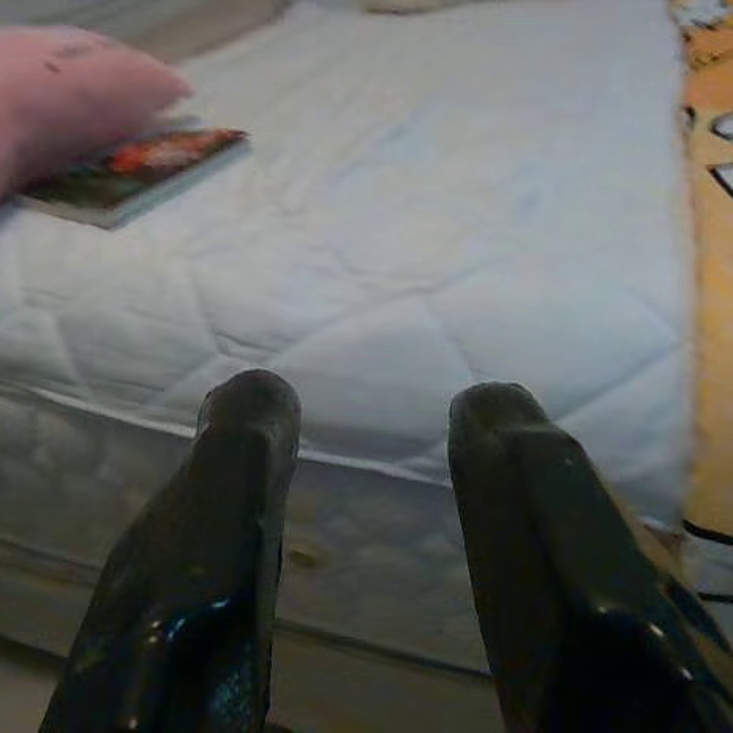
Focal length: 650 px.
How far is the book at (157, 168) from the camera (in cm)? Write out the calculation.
True span ≈ 21.9 cm
Edges: (53, 214), (241, 132)
Span in pixels = √((241 - 53)² + (214 - 132)²) = 205 px
Distance = focal length · true span / span in pixels = 650 · 21.9 / 205 = 69.4 cm
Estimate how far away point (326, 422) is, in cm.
44.7
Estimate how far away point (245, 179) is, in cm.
62.8
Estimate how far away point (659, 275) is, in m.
0.41
